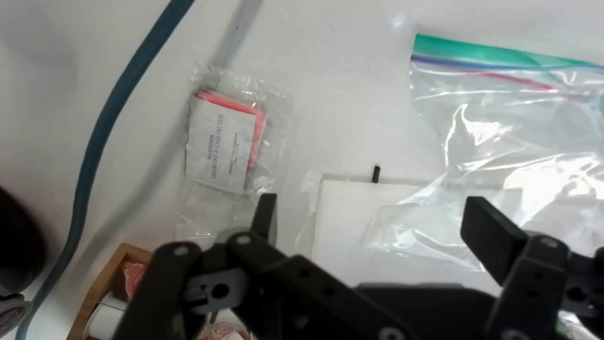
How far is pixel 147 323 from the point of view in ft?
0.259

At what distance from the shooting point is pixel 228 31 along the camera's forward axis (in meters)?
0.202

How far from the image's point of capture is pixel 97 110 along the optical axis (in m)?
0.233

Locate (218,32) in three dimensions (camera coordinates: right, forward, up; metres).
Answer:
(-0.050, 0.202, 0.081)

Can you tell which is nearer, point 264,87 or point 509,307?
point 509,307

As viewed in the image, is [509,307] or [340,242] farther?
[340,242]

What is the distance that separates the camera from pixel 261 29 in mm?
201

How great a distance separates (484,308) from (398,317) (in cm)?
2.7

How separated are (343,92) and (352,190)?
2.89 inches

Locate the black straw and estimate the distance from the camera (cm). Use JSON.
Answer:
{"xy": [375, 174], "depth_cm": 24.6}

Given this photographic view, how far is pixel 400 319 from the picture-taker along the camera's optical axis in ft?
0.251

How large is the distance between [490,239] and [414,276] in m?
0.169

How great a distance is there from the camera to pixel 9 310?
0.885ft

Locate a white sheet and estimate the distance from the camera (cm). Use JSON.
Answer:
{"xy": [347, 208], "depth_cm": 26.2}

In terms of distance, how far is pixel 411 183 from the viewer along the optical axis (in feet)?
0.814

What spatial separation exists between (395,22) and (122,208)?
0.780ft

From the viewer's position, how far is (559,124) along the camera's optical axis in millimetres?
218

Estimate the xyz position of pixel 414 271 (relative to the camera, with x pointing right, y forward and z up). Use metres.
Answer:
(0.093, 0.291, -0.084)

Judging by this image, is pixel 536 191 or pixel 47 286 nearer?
pixel 536 191
